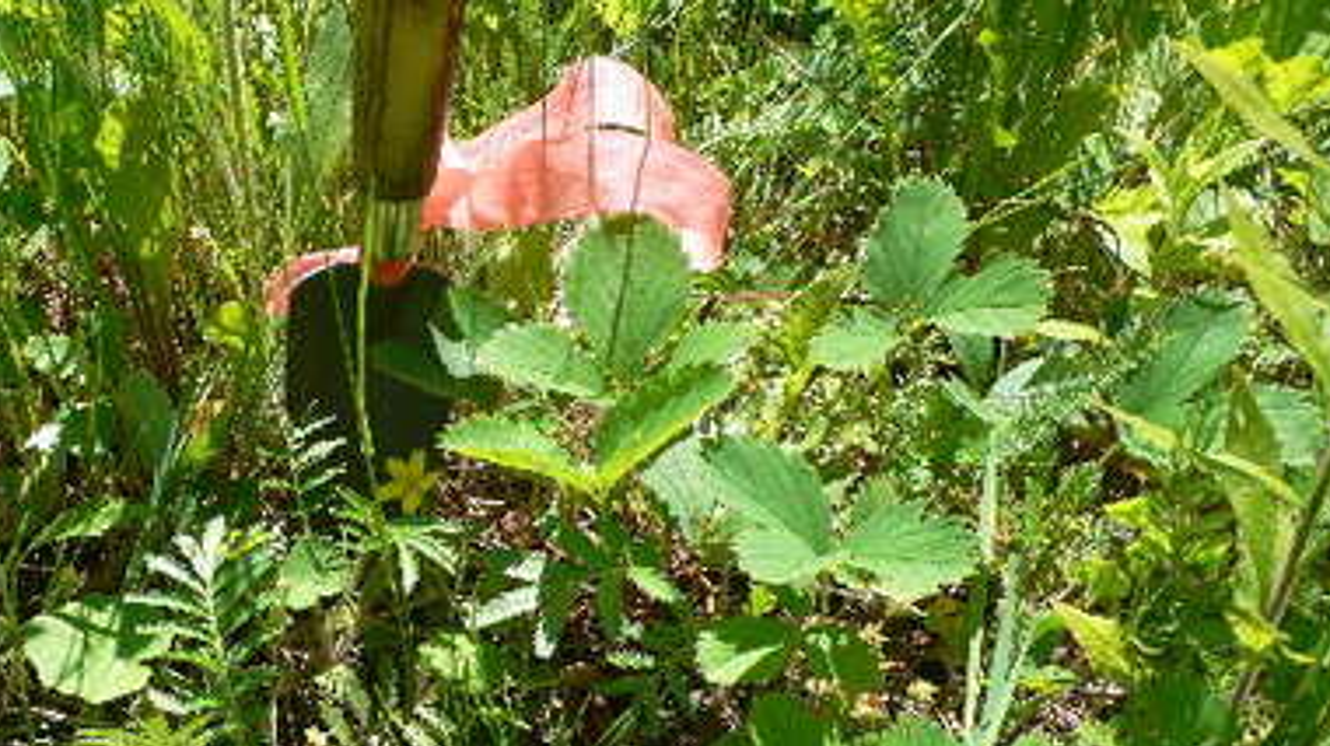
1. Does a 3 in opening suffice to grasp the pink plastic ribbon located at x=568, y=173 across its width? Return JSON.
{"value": true}
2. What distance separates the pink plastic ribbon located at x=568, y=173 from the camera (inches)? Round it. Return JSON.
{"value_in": 23}
